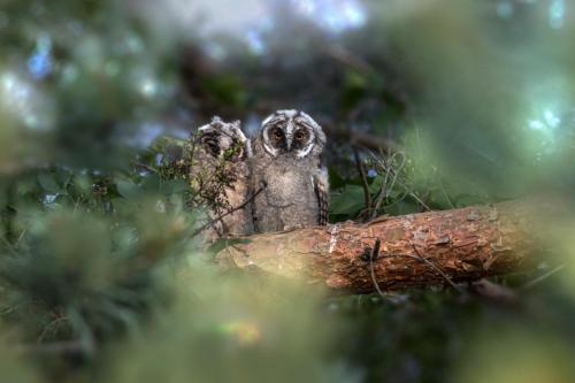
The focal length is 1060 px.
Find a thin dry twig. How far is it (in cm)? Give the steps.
Pixel: (363, 182)
Endpoints: (354, 147), (370, 215)
Apparent span = sqrt((370 - 354)^2 + (215 - 147)^2) = 70 px
Physical span ≈ 13.4 cm
Distance = focal length * physical span / apparent span = 1060 * 13.4 / 70 = 202.9 cm
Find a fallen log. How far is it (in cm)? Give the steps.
Pixel: (396, 250)
Endpoints: (219, 261), (536, 240)
Apparent span = sqrt((536 - 219)^2 + (261 - 240)^2) = 318 px
Physical span ≈ 56.1 cm
Distance = focal length * physical span / apparent span = 1060 * 56.1 / 318 = 187.0 cm
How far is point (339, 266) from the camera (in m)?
1.90
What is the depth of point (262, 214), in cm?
242.7
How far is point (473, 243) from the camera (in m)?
1.82
